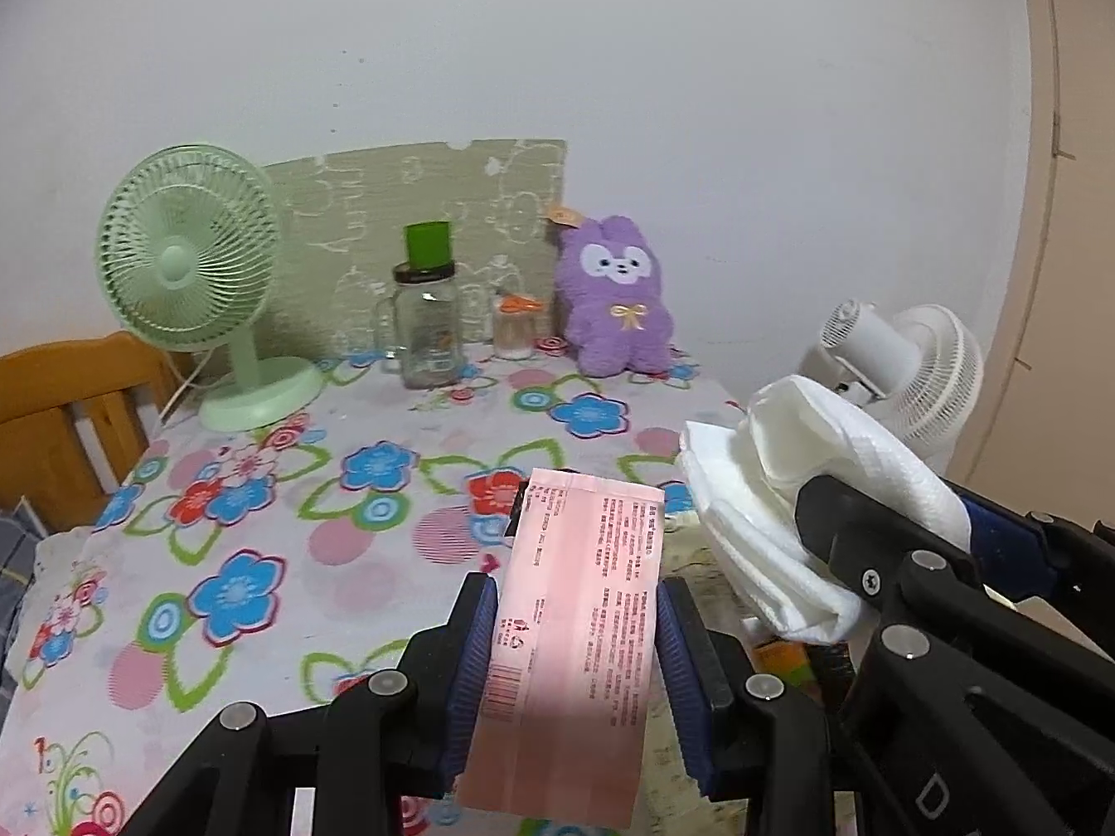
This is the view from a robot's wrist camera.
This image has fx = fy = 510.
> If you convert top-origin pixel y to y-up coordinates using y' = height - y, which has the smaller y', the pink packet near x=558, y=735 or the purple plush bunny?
The pink packet
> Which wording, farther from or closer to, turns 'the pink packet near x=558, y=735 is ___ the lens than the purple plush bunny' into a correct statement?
Closer to
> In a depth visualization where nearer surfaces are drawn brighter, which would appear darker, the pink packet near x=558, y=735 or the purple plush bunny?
The purple plush bunny
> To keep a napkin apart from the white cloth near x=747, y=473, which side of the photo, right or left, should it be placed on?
Left
